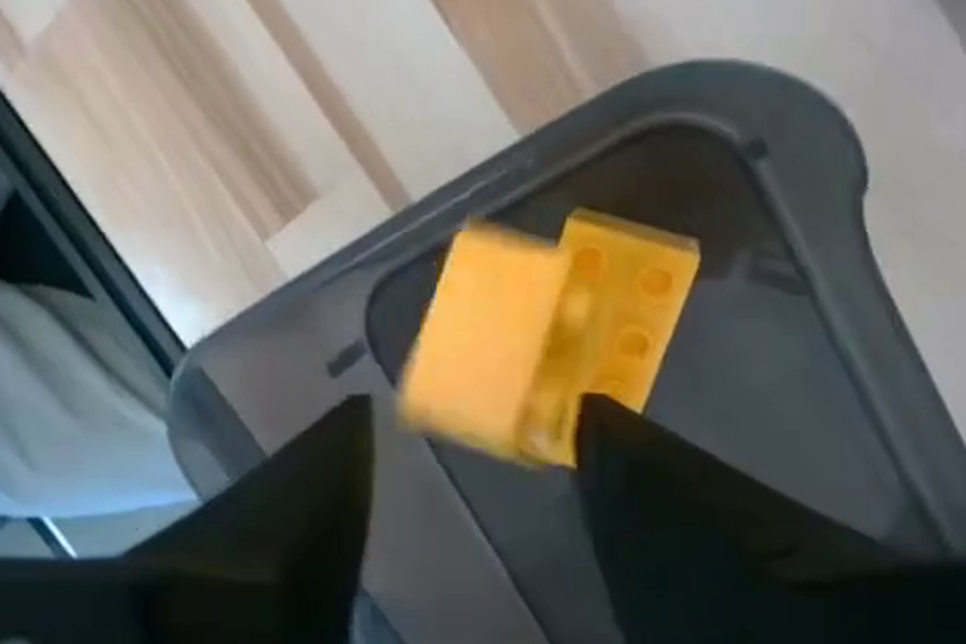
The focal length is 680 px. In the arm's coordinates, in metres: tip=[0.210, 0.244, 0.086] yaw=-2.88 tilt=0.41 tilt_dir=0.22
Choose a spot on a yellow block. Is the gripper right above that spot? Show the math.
Yellow block: pixel (538, 338)
Spot straight below the gripper: (515, 371)
Error right in the picture ≈ 0.004 m
Error up in the picture ≈ 0.006 m
Picture right, in the arm's axes = (cos(yaw), sin(yaw)) = (cos(-2.88), sin(-2.88)) = (-0.966, -0.259)
Picture up, in the arm's axes = (-sin(yaw), cos(yaw)) = (0.259, -0.966)
Move = error right × picture right + error up × picture up = 0.004 × (-0.966, -0.259) + 0.006 × (0.259, -0.966) = (-0.002, -0.007) m
New position = tip + move = (0.210, 0.244) + (-0.002, -0.007) = (0.208, 0.237) m
Distance to move = √((-0.002)² + (-0.007)²) = 0.007 m
Lined up (within 0.02 m)? 0.007 < 0.02, so yes
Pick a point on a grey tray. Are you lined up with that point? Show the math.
Grey tray: pixel (818, 203)
Spot straight below the gripper: (515, 371)
Error right in the picture ≈ 0.055 m
Error up in the picture ≈ 0.024 m
Picture right, in the arm's axes = (cos(yaw), sin(yaw)) = (cos(-2.88), sin(-2.88)) = (-0.966, -0.259)
Picture up, in the arm's axes = (-sin(yaw), cos(yaw)) = (0.259, -0.966)
Move = error right × picture right + error up × picture up = 0.055 × (-0.966, -0.259) + 0.024 × (0.259, -0.966) = (-0.047, -0.037) m
New position = tip + move = (0.210, 0.244) + (-0.047, -0.037) = (0.163, 0.207) m
Distance to move = √((-0.047)² + (-0.037)²) = 0.060 m
Lined up (within 0.02 m)? 0.060 ≥ 0.02, so no
